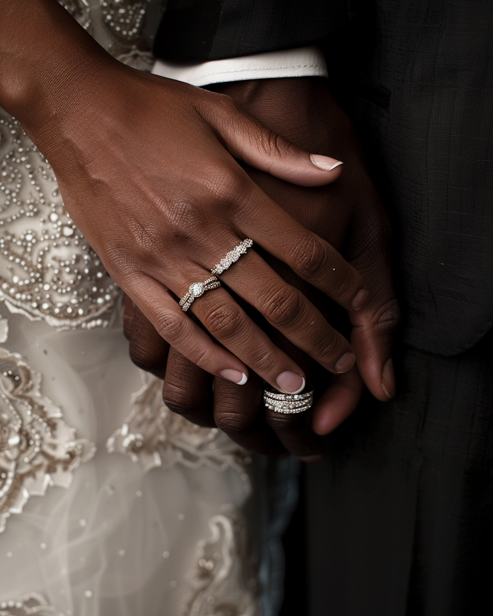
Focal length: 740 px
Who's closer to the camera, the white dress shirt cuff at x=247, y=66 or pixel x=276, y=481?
white dress shirt cuff at x=247, y=66
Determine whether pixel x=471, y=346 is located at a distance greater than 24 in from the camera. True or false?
false
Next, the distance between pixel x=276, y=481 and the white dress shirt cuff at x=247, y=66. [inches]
10.4
